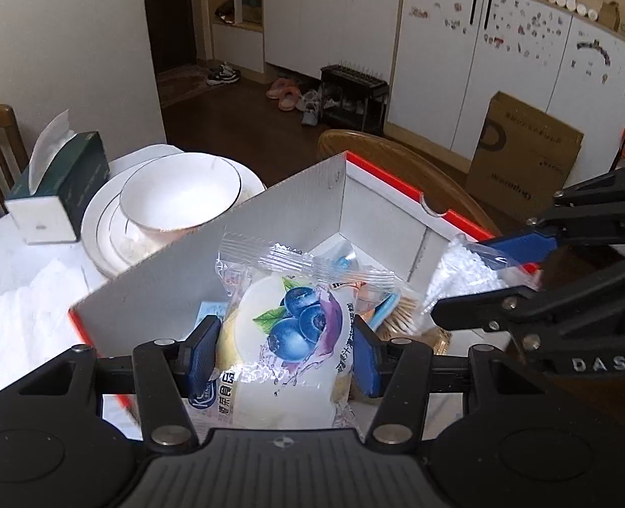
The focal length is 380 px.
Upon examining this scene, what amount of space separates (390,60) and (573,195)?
1867 millimetres

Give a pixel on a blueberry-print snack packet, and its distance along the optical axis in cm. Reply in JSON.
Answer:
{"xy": [287, 341], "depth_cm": 12.9}

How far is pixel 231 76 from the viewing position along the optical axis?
247.3cm

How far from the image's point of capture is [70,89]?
0.88m

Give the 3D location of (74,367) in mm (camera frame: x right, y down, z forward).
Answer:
(-59, 30, 79)

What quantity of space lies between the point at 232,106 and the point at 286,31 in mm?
604

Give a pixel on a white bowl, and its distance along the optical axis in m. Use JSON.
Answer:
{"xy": [181, 195], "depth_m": 0.359}

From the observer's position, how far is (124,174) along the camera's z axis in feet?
1.30

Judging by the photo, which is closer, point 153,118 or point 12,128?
point 12,128

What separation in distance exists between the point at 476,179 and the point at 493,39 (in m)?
0.65

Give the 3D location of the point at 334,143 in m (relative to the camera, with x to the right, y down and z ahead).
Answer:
(0.034, -0.166, 0.555)

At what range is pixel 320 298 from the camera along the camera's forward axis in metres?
0.14

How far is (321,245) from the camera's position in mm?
406

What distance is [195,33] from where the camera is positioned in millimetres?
2573

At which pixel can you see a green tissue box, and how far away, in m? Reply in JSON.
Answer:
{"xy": [60, 190], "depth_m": 0.345}

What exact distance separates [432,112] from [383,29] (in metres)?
0.49

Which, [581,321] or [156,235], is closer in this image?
[581,321]

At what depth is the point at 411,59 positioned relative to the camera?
166.2 centimetres

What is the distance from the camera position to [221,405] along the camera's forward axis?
120mm

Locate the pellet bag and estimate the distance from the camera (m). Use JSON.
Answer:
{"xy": [463, 273], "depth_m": 0.188}

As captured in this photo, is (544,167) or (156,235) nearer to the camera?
(156,235)

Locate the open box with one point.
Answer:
(206,261)
